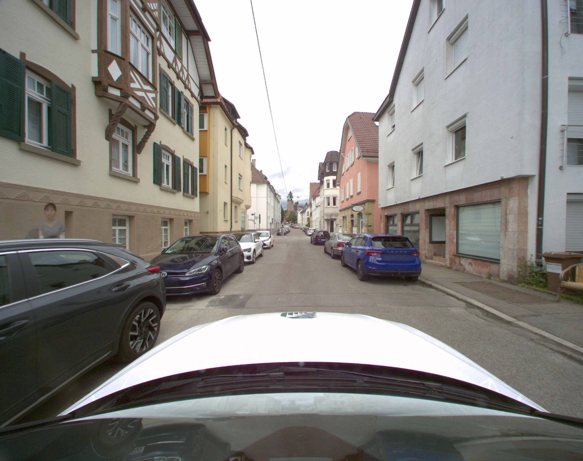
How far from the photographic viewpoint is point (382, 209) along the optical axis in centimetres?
1426

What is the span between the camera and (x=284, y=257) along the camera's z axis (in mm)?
12096

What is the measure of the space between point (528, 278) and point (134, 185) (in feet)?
39.7

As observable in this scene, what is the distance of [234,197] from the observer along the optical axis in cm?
1931

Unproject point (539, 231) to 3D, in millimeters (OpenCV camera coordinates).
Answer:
(6085, 51, 5442)

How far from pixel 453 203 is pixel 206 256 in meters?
8.47

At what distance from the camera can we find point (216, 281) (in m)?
5.33

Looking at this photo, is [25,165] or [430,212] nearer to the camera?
[25,165]

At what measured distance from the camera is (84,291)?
208 centimetres

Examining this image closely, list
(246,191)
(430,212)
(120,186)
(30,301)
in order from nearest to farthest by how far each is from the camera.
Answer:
(30,301) < (120,186) < (430,212) < (246,191)

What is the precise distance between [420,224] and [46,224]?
1265cm

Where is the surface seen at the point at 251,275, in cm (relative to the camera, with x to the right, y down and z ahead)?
(-152, 157, 747)

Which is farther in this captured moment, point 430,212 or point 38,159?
point 430,212

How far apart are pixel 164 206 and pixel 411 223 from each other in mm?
11593

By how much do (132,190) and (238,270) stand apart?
4.57 meters

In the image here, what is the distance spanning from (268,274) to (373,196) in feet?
42.6

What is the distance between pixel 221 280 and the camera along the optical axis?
18.1 ft

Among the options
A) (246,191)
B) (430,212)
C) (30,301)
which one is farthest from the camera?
(246,191)

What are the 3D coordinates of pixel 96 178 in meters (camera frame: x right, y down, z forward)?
(-5.67, -1.43, 6.21)

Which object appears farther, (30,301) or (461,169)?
(461,169)

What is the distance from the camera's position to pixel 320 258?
11512mm

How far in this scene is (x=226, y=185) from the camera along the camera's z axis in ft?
58.3

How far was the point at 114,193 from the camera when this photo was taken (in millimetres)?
6850
